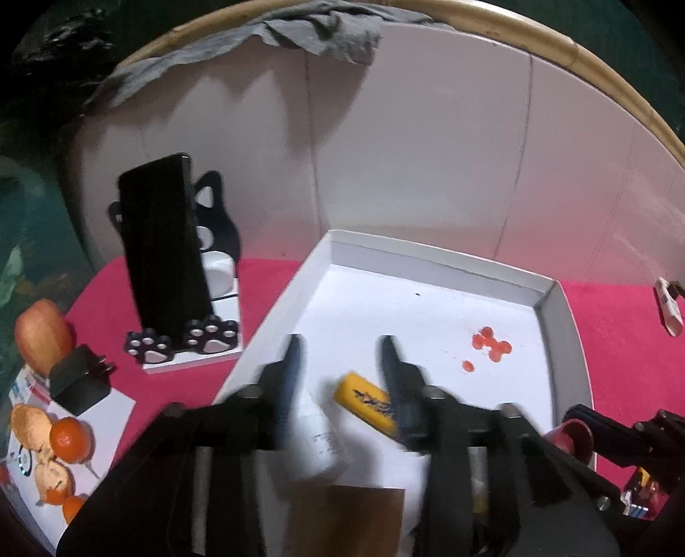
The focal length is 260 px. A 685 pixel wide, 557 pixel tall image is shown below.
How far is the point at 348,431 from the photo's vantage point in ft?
0.513

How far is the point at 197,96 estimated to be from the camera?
0.175 meters

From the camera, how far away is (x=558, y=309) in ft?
0.629

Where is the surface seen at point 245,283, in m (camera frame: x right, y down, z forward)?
(-0.097, 0.003, 0.265)

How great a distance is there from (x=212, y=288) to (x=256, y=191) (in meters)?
0.102

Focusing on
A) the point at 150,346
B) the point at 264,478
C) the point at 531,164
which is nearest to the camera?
the point at 264,478

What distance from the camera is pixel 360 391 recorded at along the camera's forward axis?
6.40 inches

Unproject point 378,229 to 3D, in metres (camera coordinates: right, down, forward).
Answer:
(0.039, -0.050, 0.256)

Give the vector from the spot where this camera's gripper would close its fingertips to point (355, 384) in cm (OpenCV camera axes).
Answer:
(1.1, 3.4, 3.5)

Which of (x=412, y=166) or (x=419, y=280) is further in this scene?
(x=419, y=280)

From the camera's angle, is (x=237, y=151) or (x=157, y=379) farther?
(x=237, y=151)

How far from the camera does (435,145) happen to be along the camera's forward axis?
0.194 metres

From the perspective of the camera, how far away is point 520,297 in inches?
8.99

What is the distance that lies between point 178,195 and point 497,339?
29.6 centimetres

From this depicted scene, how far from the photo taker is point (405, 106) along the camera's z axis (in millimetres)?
176

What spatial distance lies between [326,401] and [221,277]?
0.141 metres

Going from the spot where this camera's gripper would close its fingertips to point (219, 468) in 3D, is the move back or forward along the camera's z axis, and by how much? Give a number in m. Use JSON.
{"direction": "back", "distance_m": 0.085}

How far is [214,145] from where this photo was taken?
209mm

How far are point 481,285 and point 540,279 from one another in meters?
0.067

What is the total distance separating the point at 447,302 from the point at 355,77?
21.8cm

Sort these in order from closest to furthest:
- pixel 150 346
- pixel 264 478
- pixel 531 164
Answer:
1. pixel 264 478
2. pixel 150 346
3. pixel 531 164

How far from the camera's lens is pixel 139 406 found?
155mm

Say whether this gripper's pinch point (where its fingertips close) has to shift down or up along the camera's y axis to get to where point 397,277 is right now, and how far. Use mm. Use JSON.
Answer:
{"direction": "up", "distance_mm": 38}

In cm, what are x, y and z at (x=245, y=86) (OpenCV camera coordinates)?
(-8.0, -16.7, 17.2)

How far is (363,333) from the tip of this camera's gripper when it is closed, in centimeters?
9.0

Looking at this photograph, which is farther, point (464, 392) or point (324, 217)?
point (324, 217)

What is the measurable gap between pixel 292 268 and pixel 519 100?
28.6 centimetres
